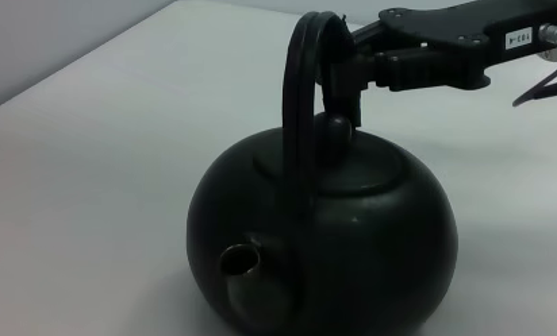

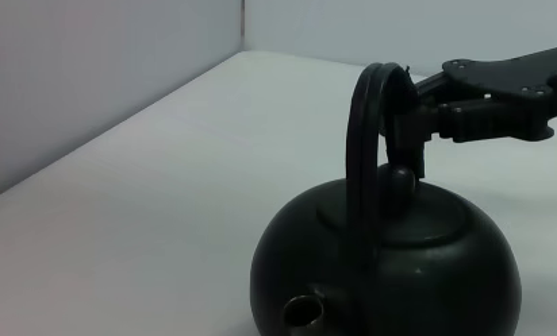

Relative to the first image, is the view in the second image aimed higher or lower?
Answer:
higher
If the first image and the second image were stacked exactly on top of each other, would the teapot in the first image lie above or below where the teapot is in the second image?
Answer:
above
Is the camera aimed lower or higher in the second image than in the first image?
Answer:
higher
